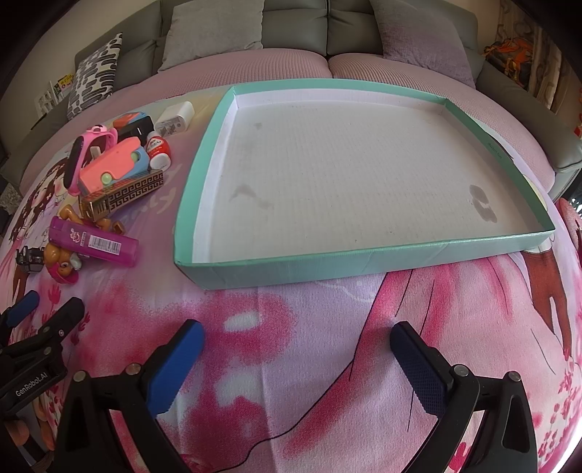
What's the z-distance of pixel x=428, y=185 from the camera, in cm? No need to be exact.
approx. 15 centimetres
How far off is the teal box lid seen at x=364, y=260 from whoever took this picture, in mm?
approx. 101 millimetres
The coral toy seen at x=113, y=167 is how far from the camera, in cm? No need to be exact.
approx. 13 centimetres
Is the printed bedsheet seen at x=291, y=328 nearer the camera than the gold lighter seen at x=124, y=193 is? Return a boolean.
true
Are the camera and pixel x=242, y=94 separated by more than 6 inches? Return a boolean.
true
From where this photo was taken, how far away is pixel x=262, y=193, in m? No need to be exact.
approx. 0.15 metres
